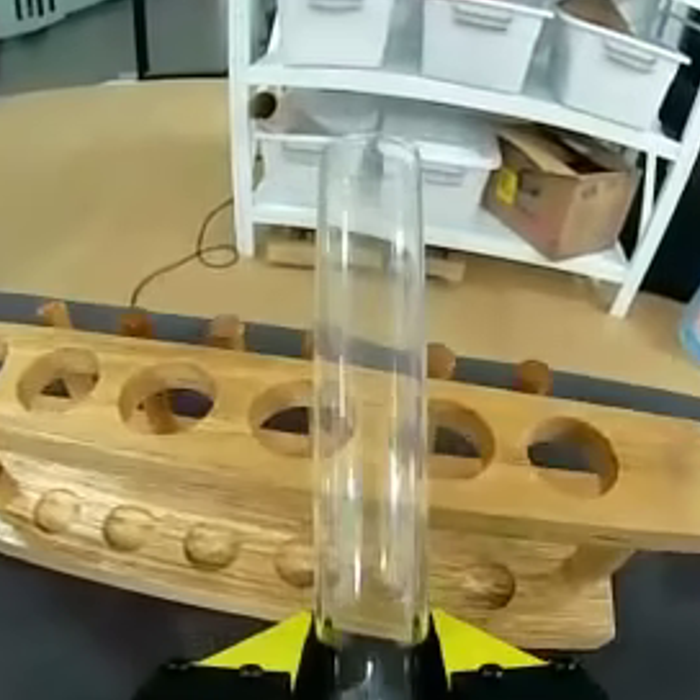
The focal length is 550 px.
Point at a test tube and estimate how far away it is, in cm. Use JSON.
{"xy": [369, 431], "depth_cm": 9.6}
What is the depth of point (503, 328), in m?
1.43
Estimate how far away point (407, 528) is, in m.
0.10
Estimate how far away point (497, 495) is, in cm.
10.6
